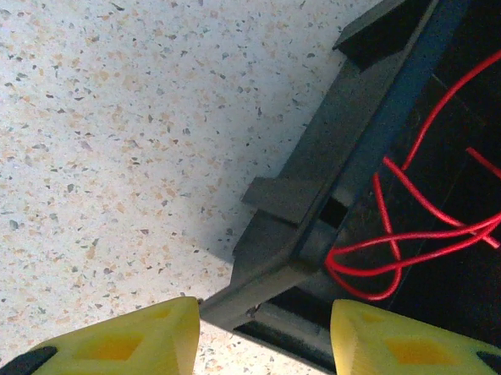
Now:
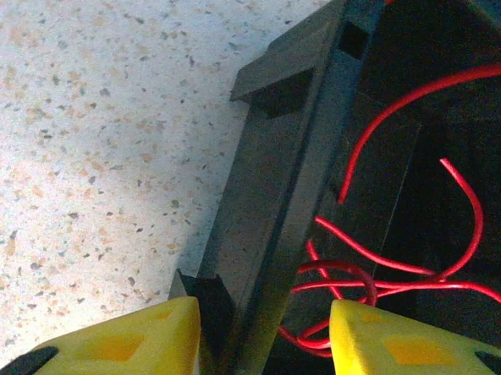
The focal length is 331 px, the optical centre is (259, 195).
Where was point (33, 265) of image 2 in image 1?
[105, 270]
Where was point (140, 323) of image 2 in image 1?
on the gripper
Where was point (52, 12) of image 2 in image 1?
[156, 66]
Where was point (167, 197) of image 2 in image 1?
[224, 225]
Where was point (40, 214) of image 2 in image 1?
[118, 227]
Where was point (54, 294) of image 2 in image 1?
[118, 298]
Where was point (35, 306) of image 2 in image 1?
[101, 306]
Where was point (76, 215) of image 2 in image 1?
[147, 232]
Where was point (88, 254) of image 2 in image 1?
[151, 267]
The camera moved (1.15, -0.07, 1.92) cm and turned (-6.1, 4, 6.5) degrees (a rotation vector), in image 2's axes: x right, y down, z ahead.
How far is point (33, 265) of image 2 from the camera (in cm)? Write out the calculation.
Match in image 1: (105, 270)
Lens distortion: small
Without the rotation = (105, 270) rotated by (6.1, -4, -6.5) degrees = (87, 254)
Parallax in x = 87 - 33 = 54 px
Pixels from centre = 87 - 259 = -172 px
Depth = (focal length × move right - pixels from centre × move ahead) / parallax = (331 × 1.15 - (-172) × 1.92) / 54 = (380.65 - (-330.24)) / 54 = 710.89 / 54 = 13.2 cm
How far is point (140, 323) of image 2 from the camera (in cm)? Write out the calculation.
Match in image 1: it moves with the camera, so can't triangulate
Depth ≈ 7.5 cm
